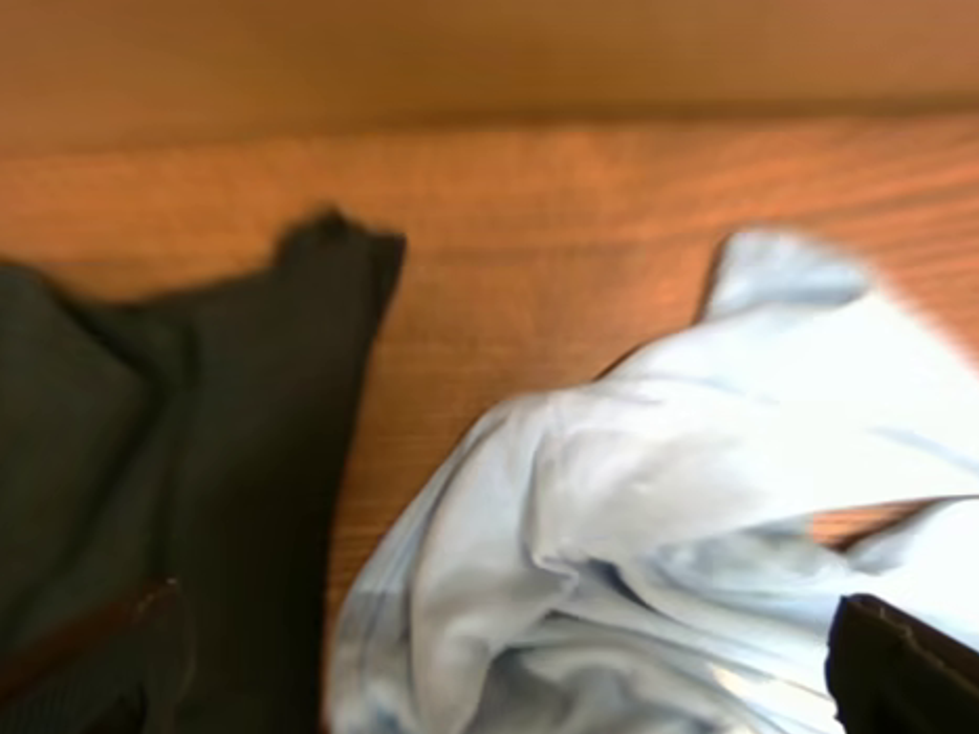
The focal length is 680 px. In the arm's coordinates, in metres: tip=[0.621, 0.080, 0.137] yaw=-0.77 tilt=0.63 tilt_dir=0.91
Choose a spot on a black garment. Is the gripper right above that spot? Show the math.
Black garment: pixel (95, 447)
Spot straight below the gripper: (540, 552)
Gap right in the picture ≈ -0.150 m
Gap up in the picture ≈ 0.031 m
Picture right, in the arm's axes = (cos(yaw), sin(yaw)) = (cos(-0.77), sin(-0.77)) = (0.718, -0.696)
Picture up, in the arm's axes = (-sin(yaw), cos(yaw)) = (0.696, 0.718)
Move = gap right × picture right + gap up × picture up = -0.150 × (0.718, -0.696) + 0.031 × (0.696, 0.718) = (-0.086, 0.127) m
Target = tip + move = (0.621, 0.080) + (-0.086, 0.127) = (0.535, 0.207) m
Length of the move = √((-0.086)² + 0.127²) = 0.153 m
Lined up (within 0.02 m)? 0.153 ≥ 0.02, so no
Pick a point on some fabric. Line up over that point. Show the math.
Fabric: pixel (592, 598)
Spot straight below the gripper: (540, 552)
Gap right in the picture ≈ 0.016 m
Gap up in the picture ≈ -0.015 m
Picture right, in the arm's axes = (cos(yaw), sin(yaw)) = (cos(-0.77), sin(-0.77)) = (0.718, -0.696)
Picture up, in the arm's axes = (-sin(yaw), cos(yaw)) = (0.696, 0.718)
Move = gap right × picture right + gap up × picture up = 0.016 × (0.718, -0.696) + (-0.015) × (0.696, 0.718) = (0.001, -0.022) m
Target = tip + move = (0.621, 0.080) + (0.001, -0.022) = (0.622, 0.058) m
Length of the move = √(0.001² + (-0.022)²) = 0.022 m
Lined up to begin with (within 0.02 m)? 0.022 ≥ 0.02, so no
